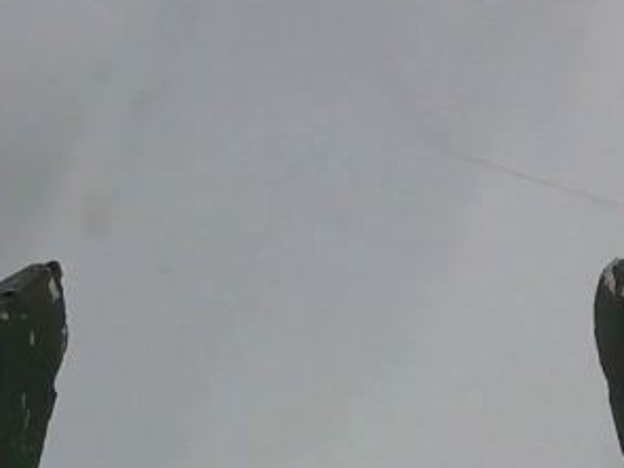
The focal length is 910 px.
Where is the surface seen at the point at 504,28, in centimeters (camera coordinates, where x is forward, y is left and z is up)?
(30.0, -6.5, 6.9)

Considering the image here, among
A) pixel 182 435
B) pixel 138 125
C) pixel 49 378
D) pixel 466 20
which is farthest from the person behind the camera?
pixel 466 20

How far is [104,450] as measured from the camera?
0.808 feet

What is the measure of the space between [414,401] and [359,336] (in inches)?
0.95

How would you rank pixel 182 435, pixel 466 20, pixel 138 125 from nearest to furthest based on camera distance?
pixel 182 435 < pixel 138 125 < pixel 466 20

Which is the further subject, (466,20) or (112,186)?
(466,20)

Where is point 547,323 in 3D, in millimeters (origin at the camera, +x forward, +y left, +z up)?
(276, -72, -27)

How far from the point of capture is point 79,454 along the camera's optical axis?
24.5 centimetres

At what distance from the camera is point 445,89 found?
29.0 cm

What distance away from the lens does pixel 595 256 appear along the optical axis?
0.933ft

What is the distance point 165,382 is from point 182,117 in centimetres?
7.9

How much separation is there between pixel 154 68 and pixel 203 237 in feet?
0.18

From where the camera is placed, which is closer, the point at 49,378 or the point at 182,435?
the point at 49,378

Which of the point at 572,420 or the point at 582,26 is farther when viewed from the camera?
the point at 582,26

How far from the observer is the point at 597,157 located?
0.29 metres

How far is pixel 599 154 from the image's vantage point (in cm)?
29.4

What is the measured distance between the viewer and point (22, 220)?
25.8cm

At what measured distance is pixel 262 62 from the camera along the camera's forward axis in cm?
28.3

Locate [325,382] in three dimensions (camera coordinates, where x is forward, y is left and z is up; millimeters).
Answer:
(261, -4, -42)

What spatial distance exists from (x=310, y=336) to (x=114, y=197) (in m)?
0.07

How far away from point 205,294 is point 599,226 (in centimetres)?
12.6

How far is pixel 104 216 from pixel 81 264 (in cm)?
1.5

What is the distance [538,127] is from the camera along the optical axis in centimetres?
29.3
